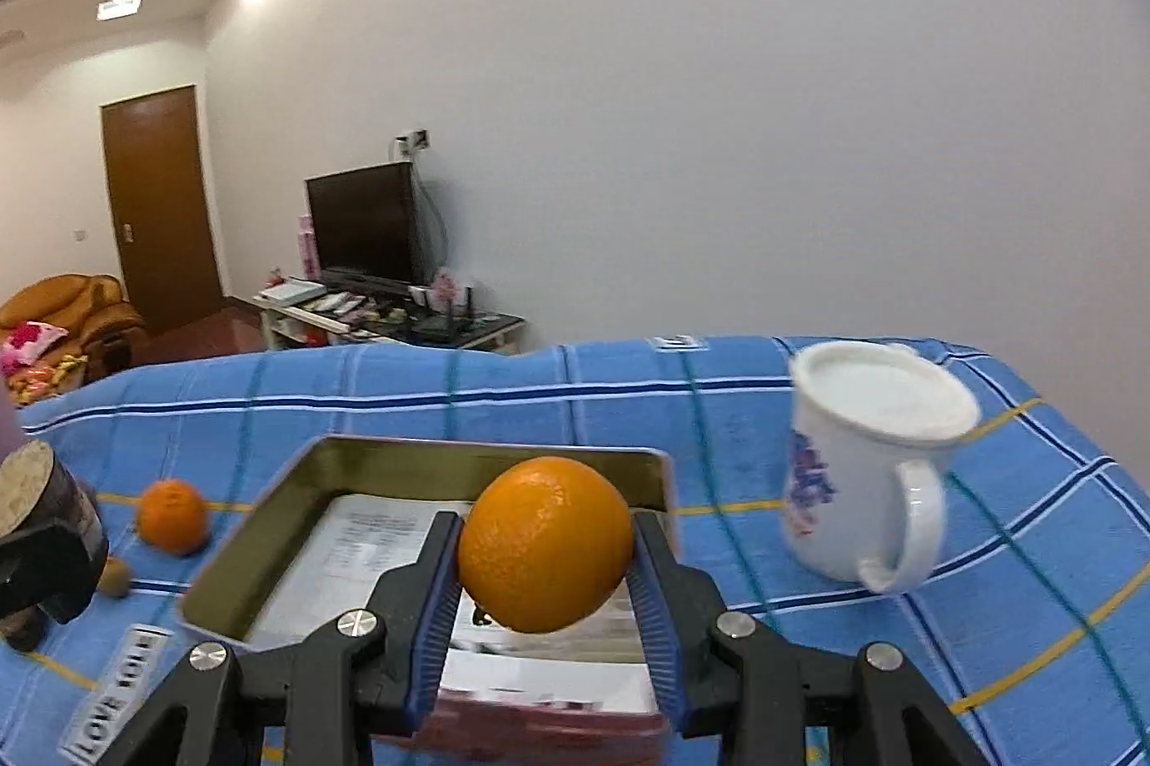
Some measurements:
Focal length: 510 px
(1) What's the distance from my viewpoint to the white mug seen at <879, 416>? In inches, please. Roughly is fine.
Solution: 7in from the camera.
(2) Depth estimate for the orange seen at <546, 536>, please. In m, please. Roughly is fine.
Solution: Approximately 0.10m.
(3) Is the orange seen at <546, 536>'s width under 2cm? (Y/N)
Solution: N
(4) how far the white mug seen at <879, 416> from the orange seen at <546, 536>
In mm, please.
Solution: About 167mm.
